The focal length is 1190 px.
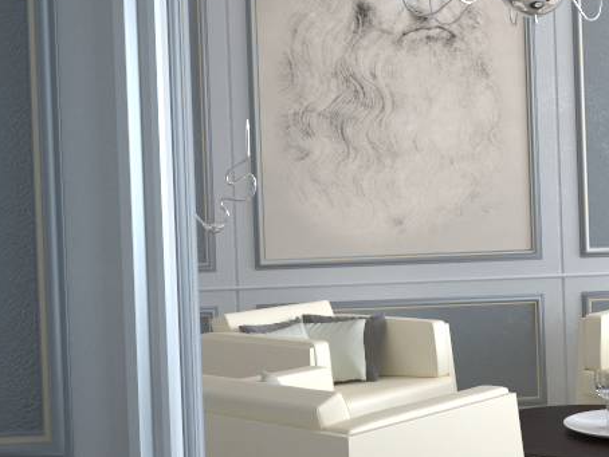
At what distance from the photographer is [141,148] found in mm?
1709

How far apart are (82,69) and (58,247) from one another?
10.0 inches

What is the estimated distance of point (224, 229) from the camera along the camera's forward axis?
535 cm

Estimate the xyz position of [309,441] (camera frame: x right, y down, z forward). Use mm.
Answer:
(12, 500, 2810)

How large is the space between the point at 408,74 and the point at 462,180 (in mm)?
534

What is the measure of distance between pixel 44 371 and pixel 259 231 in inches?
143

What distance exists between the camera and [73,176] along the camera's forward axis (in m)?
1.70

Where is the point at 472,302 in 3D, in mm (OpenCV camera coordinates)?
(758, 332, 5338)

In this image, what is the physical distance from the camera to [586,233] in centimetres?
533

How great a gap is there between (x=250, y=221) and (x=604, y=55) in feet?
5.79

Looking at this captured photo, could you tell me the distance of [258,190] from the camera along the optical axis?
5325mm

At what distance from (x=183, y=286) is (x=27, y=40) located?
0.42m

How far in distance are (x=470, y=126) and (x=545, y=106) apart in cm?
35

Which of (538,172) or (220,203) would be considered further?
(538,172)

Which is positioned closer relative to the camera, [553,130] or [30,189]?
[30,189]

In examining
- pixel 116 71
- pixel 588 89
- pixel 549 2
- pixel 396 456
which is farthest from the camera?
pixel 588 89

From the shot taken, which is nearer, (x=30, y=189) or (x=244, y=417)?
(x=30, y=189)

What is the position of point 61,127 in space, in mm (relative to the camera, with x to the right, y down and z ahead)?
(-344, -143, 1696)

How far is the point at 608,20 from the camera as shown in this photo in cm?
530

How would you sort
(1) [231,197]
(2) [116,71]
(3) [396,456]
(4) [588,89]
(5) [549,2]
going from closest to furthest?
(2) [116,71]
(3) [396,456]
(5) [549,2]
(1) [231,197]
(4) [588,89]

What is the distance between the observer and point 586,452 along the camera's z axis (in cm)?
375

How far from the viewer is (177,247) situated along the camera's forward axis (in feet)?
5.84

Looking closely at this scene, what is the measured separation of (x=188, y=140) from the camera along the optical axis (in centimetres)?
193
